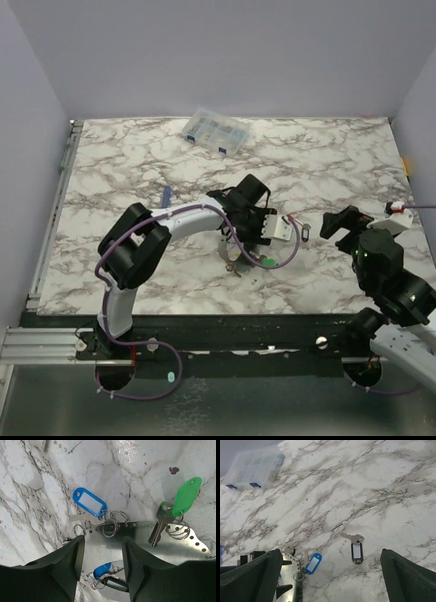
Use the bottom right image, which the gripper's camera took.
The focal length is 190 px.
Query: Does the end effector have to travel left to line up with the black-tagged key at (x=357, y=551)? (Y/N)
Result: N.
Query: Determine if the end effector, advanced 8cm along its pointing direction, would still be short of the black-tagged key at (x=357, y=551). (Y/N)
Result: Y.
